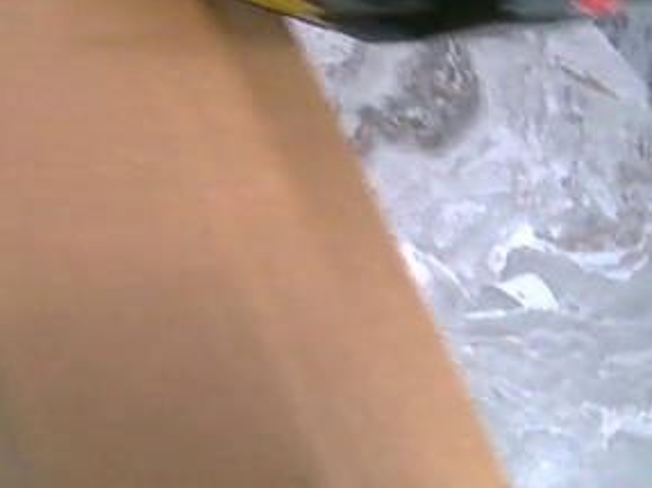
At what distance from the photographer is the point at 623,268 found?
1.631 feet

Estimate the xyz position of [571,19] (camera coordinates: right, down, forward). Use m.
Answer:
(0.032, -0.030, 0.123)

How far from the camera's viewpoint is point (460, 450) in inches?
6.20

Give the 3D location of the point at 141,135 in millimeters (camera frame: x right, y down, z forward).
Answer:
(-29, -17, 137)

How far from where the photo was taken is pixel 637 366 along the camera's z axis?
463mm

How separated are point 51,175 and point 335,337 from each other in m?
0.049

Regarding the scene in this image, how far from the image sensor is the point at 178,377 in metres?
0.126

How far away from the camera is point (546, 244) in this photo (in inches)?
18.56

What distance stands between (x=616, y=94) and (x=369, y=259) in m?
0.461

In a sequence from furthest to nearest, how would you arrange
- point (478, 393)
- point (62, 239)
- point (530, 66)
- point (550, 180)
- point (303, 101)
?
point (530, 66) > point (550, 180) > point (478, 393) > point (303, 101) > point (62, 239)

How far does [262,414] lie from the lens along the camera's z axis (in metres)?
0.127

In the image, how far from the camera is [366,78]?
0.460 metres

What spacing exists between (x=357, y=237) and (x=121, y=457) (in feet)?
0.208

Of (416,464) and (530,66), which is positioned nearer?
(416,464)

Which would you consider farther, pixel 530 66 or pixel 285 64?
pixel 530 66

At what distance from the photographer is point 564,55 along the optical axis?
0.570 m

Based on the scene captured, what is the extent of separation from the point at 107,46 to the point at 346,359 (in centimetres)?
6.3

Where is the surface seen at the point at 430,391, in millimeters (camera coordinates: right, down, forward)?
(18, 26, 160)

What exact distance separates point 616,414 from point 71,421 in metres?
0.362

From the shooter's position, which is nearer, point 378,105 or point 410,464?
point 410,464

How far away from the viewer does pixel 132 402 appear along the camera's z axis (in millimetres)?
124

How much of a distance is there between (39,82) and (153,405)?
0.178 feet

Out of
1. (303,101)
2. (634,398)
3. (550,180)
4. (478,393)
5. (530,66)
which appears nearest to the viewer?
(303,101)
